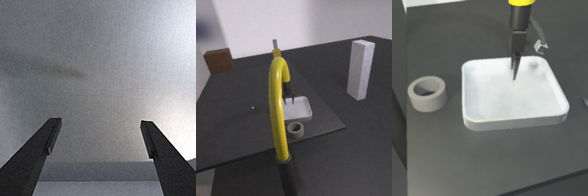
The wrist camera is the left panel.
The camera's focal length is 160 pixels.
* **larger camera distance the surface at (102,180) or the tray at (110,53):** surface at (102,180)
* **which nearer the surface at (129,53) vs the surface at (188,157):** surface at (129,53)
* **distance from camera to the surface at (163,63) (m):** 0.13
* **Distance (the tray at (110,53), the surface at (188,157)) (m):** 0.16
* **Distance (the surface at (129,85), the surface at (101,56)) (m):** 0.04
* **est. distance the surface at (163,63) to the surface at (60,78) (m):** 0.09
